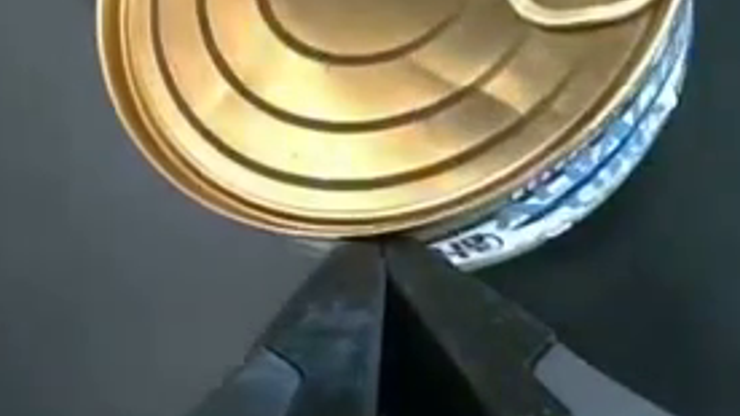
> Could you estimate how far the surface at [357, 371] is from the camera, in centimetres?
The depth is 7.2 cm.
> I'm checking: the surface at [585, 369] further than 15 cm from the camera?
nope
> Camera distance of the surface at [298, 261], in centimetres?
16.5 cm from the camera.
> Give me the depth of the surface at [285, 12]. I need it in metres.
0.145 m, roughly.
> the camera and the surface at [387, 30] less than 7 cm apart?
nope
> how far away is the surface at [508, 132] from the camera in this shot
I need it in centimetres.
I'd estimate 12.9 cm.
